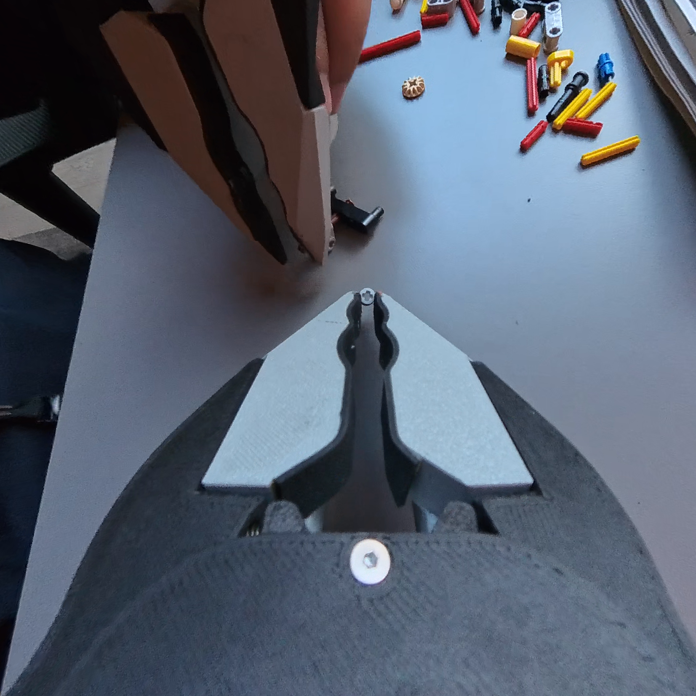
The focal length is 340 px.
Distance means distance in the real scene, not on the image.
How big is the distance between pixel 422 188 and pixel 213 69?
0.10m

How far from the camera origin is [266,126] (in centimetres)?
11.8

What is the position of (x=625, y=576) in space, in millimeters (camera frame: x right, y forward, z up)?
(43, 51, -35)

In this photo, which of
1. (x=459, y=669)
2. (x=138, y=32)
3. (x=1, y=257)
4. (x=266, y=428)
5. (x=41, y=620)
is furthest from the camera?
(x=1, y=257)

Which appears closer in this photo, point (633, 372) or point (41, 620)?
point (633, 372)

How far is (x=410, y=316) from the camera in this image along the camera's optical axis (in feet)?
0.38

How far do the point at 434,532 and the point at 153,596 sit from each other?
42 mm

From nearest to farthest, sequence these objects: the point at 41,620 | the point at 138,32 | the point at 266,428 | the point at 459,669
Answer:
the point at 459,669 → the point at 266,428 → the point at 138,32 → the point at 41,620

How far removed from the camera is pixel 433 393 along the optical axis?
8.4 centimetres

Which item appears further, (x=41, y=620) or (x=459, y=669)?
(x=41, y=620)

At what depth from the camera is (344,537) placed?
5.5 cm

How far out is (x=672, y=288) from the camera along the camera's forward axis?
12.4cm

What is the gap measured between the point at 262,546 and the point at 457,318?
4.76 inches

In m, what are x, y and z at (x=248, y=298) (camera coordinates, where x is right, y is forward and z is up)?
(-0.053, 0.186, 0.028)

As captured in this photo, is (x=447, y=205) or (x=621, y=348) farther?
(x=447, y=205)

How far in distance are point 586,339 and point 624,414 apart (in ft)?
0.10

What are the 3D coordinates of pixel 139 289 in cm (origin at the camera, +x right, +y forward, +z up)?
(-12.5, 21.3, 3.7)

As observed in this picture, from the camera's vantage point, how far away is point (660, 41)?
134 millimetres

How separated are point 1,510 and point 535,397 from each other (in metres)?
0.29

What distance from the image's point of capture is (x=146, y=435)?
0.19 metres

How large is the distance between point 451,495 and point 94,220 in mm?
555

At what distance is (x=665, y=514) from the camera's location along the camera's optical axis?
11.2cm

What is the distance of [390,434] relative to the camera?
0.08 metres
